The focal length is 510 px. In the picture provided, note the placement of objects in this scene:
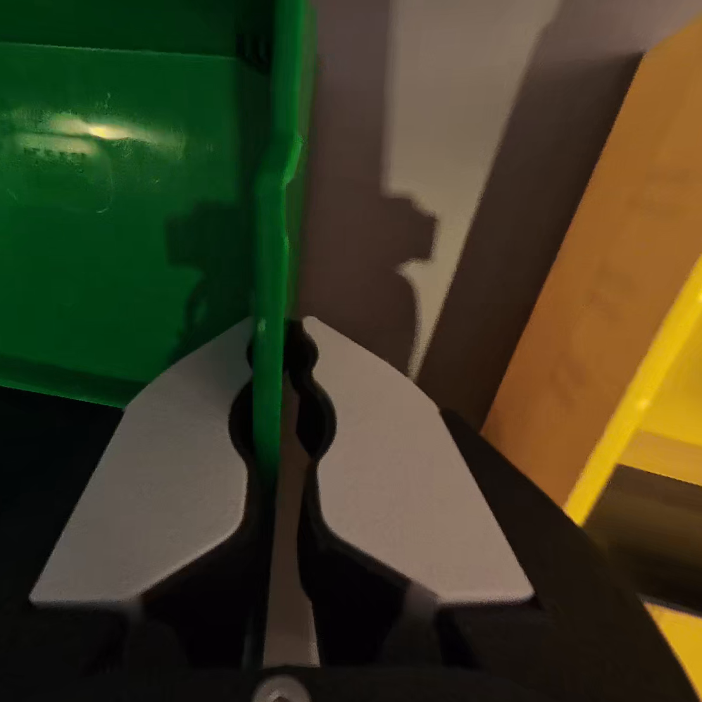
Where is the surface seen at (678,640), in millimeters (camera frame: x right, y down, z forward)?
(140, 127, 244)

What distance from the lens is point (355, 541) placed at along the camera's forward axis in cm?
7.1

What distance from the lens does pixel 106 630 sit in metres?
0.058

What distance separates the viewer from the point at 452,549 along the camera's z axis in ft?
0.237

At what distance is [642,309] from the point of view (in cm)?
10.5

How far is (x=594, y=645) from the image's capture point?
0.207ft

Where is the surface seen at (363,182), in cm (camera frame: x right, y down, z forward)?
(0.3, -6.0, 18.5)

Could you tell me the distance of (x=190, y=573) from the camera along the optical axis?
2.55 inches

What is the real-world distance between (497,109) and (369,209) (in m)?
0.051

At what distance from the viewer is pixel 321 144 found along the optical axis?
7.12 inches

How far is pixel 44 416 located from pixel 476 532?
0.182 m

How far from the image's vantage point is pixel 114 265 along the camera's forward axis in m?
0.182

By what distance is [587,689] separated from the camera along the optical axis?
5.9 cm

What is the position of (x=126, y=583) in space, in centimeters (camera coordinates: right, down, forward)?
(-2.9, 3.0, 6.2)

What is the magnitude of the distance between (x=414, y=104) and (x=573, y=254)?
7.1 centimetres
